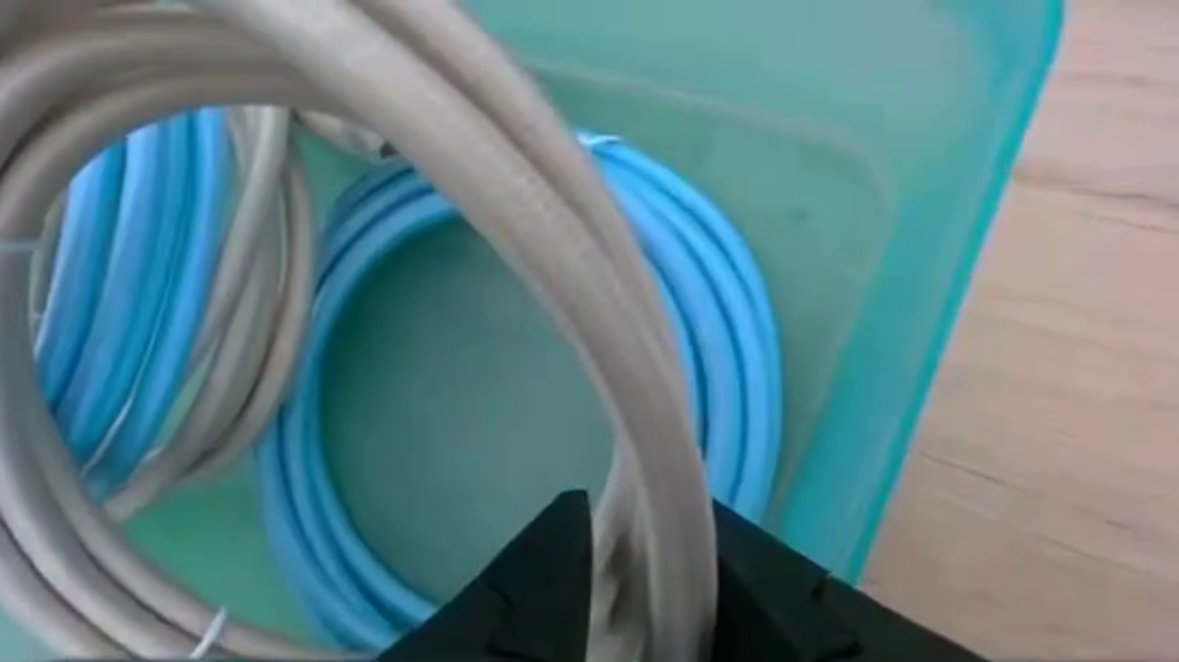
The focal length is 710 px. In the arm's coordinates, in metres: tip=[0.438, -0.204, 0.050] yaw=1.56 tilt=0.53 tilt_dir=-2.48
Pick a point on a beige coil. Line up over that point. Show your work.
Beige coil: at (659, 521)
Spot straight below the gripper: (674, 492)
Offset right in the picture ≈ 0.013 m (measured in the arm's xy plane; from this camera angle, the point appears left of the landing spot)
Offset up in the picture ≈ 0.003 m
Picture right, in the arm's axes = (cos(yaw), sin(yaw)) = (cos(1.56), sin(1.56)) = (0.011, 1.000)
Picture up, in the arm's axes = (-sin(yaw), cos(yaw)) = (-1.000, 0.011)
Move = offset right × picture right + offset up × picture up = 0.013 × (0.011, 1.000) + 0.003 × (-1.000, 0.011) = (-0.003, 0.013) m
Target = tip + move = (0.438, -0.204) + (-0.003, 0.013) = (0.435, -0.191) m
Distance to move = √((-0.003)² + 0.013²) = 0.013 m
Lined up before moving (within 0.02 m)? 0.013 < 0.02, so yes
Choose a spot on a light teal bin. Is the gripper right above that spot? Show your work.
Light teal bin: at (946, 216)
Spot straight below the gripper: (674, 492)
Offset right in the picture ≈ 0.053 m
Offset up in the picture ≈ 0.055 m
Picture right, in the arm's axes = (cos(yaw), sin(yaw)) = (cos(1.56), sin(1.56)) = (0.011, 1.000)
Picture up, in the arm's axes = (-sin(yaw), cos(yaw)) = (-1.000, 0.011)
Move = offset right × picture right + offset up × picture up = 0.053 × (0.011, 1.000) + 0.055 × (-1.000, 0.011) = (-0.054, 0.054) m
Target = tip + move = (0.438, -0.204) + (-0.054, 0.054) = (0.384, -0.150) m
Distance to move = √((-0.054)² + 0.054²) = 0.076 m
Lined up (within 0.02 m)? 0.076 ≥ 0.02, so no
